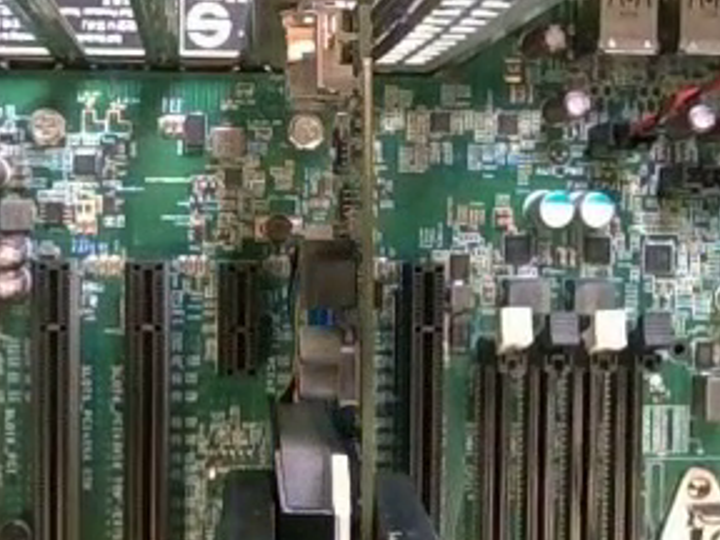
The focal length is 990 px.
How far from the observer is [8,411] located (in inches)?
8.36

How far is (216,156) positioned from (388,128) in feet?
0.13

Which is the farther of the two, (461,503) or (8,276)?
(461,503)

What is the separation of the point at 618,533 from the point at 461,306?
64 mm

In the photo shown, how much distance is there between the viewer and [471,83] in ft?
0.75

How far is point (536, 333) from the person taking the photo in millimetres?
220

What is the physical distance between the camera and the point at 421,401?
22.2 centimetres

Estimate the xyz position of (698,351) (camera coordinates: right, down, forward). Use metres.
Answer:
(0.078, 0.019, 0.240)

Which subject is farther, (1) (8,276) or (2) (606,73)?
(2) (606,73)

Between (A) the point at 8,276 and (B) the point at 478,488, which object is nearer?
(A) the point at 8,276

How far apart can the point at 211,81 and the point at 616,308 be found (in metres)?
0.11

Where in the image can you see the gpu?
(313, 351)

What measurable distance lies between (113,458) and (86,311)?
34mm

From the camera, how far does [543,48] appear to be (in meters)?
0.23

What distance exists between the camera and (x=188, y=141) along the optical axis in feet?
0.72

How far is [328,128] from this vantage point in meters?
0.23

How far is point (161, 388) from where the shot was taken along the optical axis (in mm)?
217

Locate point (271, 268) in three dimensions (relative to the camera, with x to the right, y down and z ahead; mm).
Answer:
(-20, 0, 223)

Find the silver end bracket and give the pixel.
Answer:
(308, 51)
